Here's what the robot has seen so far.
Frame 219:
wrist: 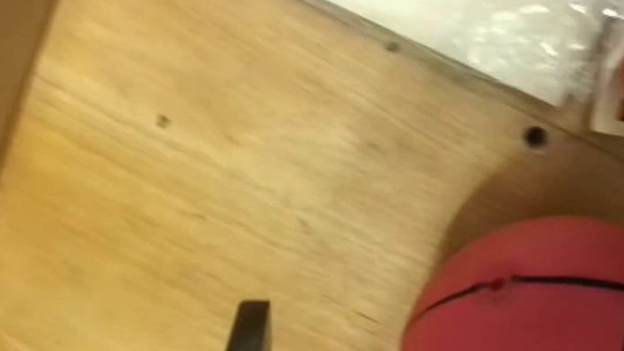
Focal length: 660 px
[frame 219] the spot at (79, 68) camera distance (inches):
12.8
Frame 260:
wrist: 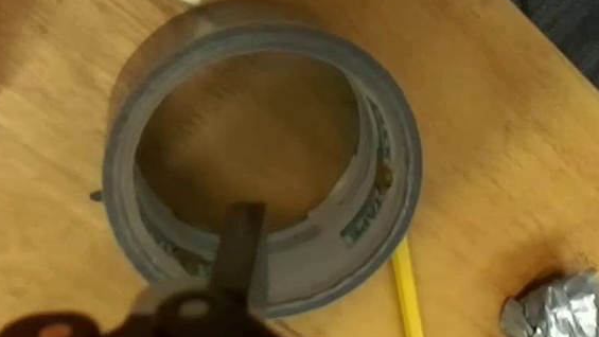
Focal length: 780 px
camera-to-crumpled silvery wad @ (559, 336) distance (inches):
11.7
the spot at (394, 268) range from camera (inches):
11.4
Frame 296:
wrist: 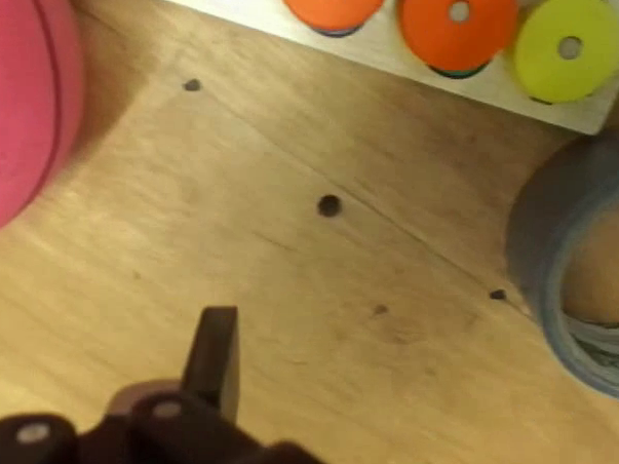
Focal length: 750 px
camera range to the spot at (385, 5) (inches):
10.0
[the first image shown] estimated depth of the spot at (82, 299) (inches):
13.8
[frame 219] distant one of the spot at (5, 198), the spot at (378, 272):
spot at (5, 198)
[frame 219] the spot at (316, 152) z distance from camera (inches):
11.8
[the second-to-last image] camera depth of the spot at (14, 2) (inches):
9.4
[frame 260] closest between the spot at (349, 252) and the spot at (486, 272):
spot at (349, 252)
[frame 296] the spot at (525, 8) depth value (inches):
9.9
